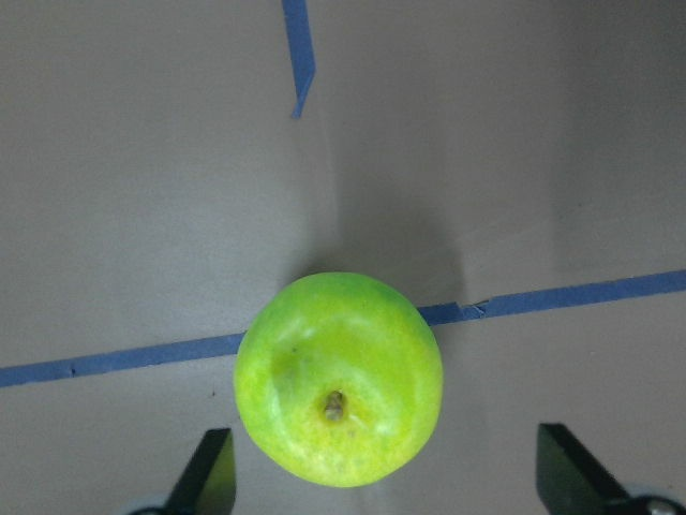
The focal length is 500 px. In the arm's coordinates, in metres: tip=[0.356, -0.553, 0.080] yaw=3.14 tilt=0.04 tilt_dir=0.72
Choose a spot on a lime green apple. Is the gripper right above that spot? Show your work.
Lime green apple: pixel (339, 370)
Going straight down, the gripper lands at: (379, 411)
Error right in the picture ≈ -0.014 m
Error up in the picture ≈ 0.015 m
Picture right, in the arm's axes = (cos(yaw), sin(yaw)) = (cos(3.14), sin(3.14)) = (-1.000, 0.002)
Picture up, in the arm's axes = (-sin(yaw), cos(yaw)) = (-0.002, -1.000)
Move = error right * picture right + error up * picture up = -0.014 * (-1.000, 0.002) + 0.015 * (-0.002, -1.000) = (0.014, -0.015) m
Goal = tip + move = (0.356, -0.553) + (0.014, -0.015) = (0.370, -0.568) m
Length of the move = sqrt(0.014^2 + (-0.015)^2) = 0.021 m
Lined up (within 0.02 m)? 0.021 >= 0.02, so no
